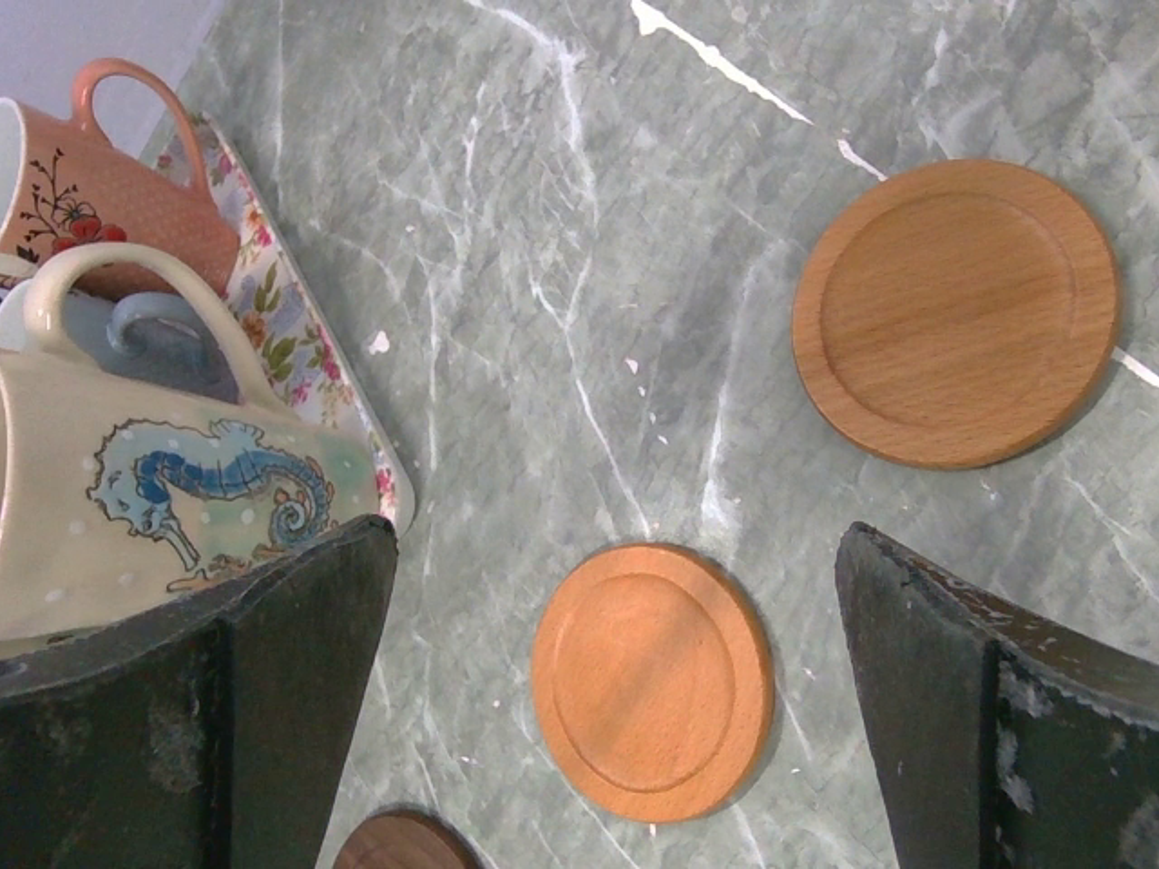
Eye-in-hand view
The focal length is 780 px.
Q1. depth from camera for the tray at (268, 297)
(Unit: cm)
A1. That's 39.6 centimeters.

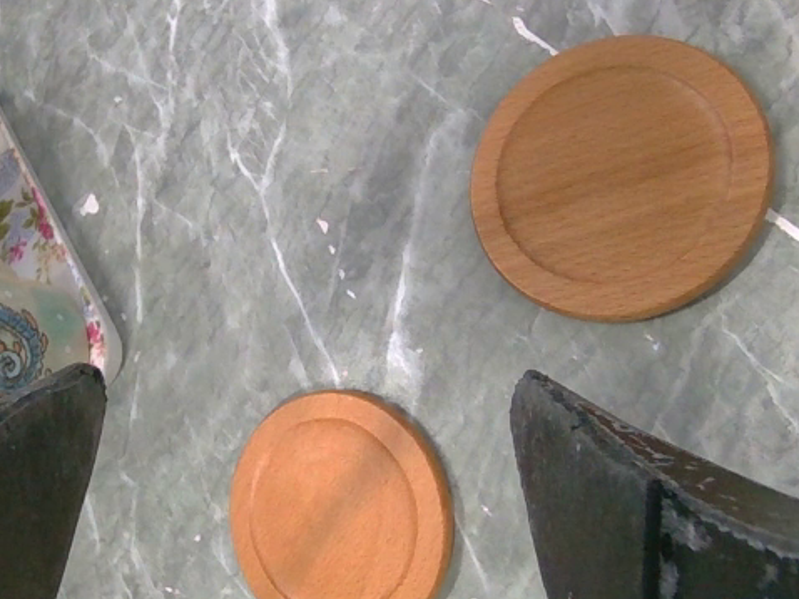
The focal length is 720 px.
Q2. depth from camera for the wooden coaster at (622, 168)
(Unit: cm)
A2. That's 22.2 centimeters.

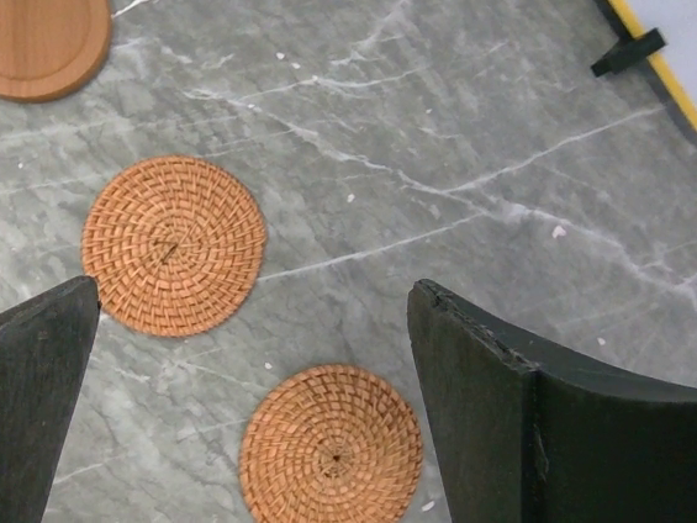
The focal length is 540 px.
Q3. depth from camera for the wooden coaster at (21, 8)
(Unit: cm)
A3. That's 28.4 centimeters.

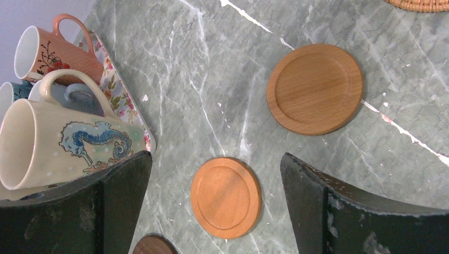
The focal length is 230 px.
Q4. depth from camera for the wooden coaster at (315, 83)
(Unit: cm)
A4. That's 22.0 centimeters.

